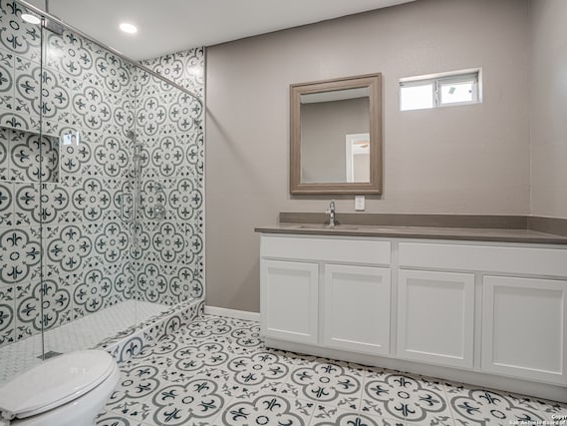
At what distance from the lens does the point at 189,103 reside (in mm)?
2942

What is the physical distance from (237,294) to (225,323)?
0.27 meters

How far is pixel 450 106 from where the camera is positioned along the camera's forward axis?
2258 mm

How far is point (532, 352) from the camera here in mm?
1712

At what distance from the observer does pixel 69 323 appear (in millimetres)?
2461

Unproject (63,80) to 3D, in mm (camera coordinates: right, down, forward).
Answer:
(-1780, -1070, 2447)

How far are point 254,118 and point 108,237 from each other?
69.2 inches

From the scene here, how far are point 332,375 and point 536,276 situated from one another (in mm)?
1272

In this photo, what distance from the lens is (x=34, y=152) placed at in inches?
89.5

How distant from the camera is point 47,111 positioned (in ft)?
7.68

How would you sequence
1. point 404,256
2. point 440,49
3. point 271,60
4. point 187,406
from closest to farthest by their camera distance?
1. point 187,406
2. point 404,256
3. point 440,49
4. point 271,60

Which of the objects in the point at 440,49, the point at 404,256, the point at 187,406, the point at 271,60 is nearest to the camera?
the point at 187,406

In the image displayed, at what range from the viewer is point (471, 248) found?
1.81m

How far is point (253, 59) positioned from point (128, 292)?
8.25ft

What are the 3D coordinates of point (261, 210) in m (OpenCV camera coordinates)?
(-0.20, -0.03, 2.77)

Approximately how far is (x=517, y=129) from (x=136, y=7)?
2874mm

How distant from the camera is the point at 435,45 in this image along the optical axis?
2.28 m

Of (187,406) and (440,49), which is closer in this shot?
(187,406)

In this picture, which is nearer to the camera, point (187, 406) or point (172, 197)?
point (187, 406)

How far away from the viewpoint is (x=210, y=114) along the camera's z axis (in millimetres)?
2938

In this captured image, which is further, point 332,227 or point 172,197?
point 172,197

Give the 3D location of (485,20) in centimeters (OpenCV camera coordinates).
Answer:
(140, -133, 218)

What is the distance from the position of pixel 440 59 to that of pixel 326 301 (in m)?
1.92
